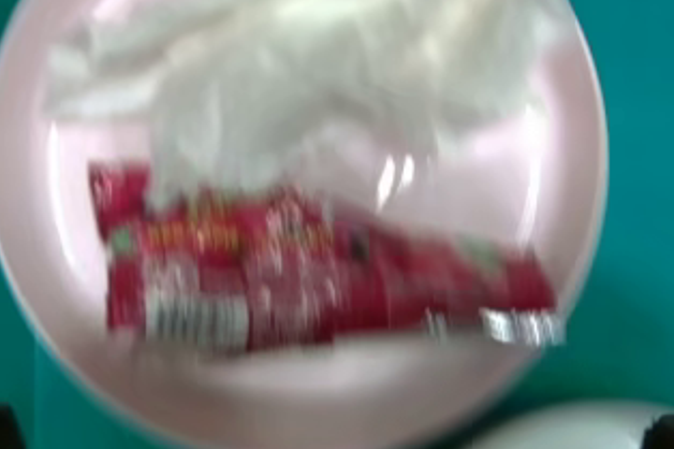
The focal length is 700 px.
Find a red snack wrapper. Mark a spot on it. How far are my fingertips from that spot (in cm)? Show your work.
Where the fingertips would meet: pixel (329, 445), depth ≈ 9.5 cm
Red snack wrapper: pixel (265, 271), depth ≈ 21.1 cm
Ahead = object depth - fingertip depth = 21.1 - 9.5 = 11.6 cm
Right of the fingertips ≈ -2.1 cm
Down from the fingertips ≈ -1.1 cm
Total distance = √(ahead² + right² + down²) = √(11.6² + (-2.1)² + (-1.1)²) = 11.8 cm
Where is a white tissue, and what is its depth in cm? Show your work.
Position in the image: (374, 33)
Opposite edges: (48, 108), (566, 5)
Size in pixels = √((566 - 48)² + (108 - 5)²) = 528 px
Actual size ≈ 16.1 cm
Distance = focal length × actual size / size in pixels = 700 × 16.1 / 528 = 21.3 cm
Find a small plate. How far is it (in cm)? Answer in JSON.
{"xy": [331, 407], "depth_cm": 21.9}
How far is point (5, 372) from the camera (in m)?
0.223
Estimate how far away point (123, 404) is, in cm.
20.9
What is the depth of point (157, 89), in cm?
22.3
